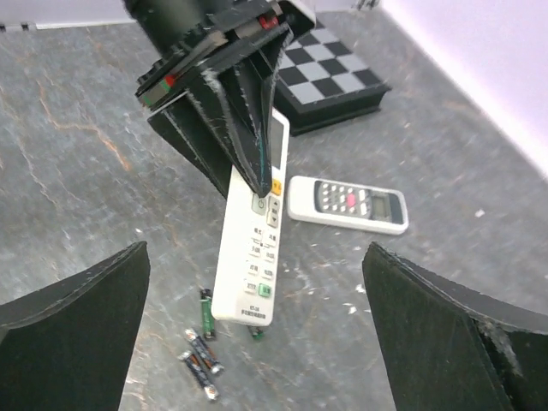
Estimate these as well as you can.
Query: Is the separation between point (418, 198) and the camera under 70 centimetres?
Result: Yes
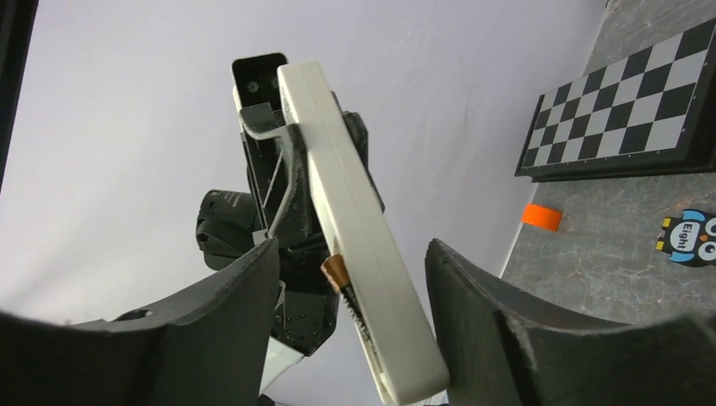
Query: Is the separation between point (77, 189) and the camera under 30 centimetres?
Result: No
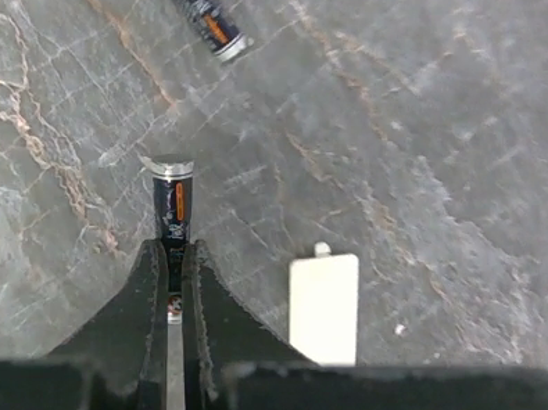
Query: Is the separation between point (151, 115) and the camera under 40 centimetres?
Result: Yes
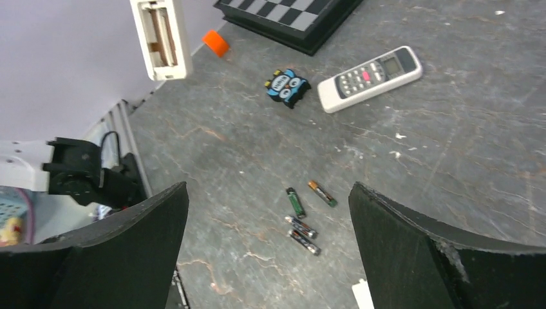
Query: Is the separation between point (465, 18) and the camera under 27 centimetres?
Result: No
